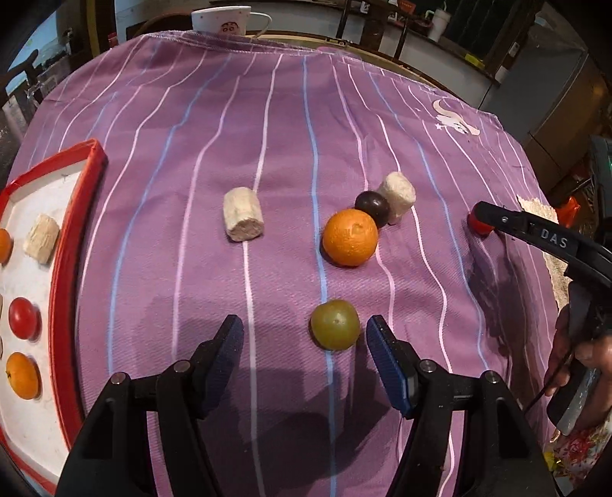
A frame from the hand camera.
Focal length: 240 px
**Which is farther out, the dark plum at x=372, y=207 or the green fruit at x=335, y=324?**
The dark plum, I'd say.

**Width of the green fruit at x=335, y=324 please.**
I'd put it at 26 mm.

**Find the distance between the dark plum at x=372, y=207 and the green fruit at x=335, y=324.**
Around 79 mm, point to point.

